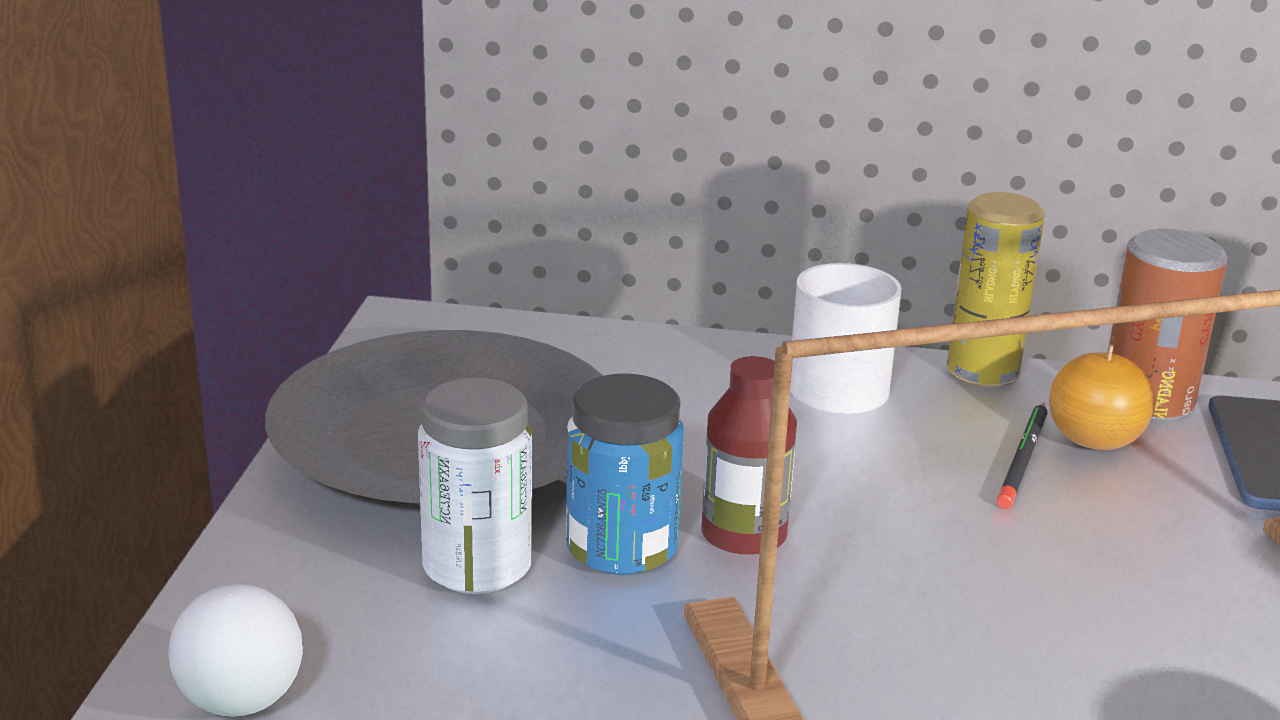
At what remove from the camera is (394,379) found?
1155 mm

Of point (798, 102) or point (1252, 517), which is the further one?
point (798, 102)

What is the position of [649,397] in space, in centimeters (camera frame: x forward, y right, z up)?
(94.2, 0.5, -2.2)

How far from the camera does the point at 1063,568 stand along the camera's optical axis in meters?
0.986

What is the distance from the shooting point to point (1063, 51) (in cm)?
134.7

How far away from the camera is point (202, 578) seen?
950 mm

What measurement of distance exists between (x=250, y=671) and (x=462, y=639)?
0.443 ft

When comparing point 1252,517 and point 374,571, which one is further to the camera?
point 1252,517

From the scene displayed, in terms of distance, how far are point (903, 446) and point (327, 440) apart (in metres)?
0.385

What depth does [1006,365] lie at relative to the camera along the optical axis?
46.33 inches

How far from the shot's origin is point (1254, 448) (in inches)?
43.50

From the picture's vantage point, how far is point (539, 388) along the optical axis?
3.762 ft

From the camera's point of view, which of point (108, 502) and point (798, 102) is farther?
point (798, 102)

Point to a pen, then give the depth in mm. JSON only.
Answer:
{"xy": [1022, 457], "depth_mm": 1081}

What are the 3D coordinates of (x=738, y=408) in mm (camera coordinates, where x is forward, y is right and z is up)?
(956, 57, -28)

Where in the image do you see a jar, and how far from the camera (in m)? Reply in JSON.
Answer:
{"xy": [624, 473], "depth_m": 0.926}

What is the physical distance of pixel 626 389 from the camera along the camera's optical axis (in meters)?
0.950

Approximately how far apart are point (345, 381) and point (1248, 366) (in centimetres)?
80.5

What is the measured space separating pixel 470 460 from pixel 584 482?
0.076 m
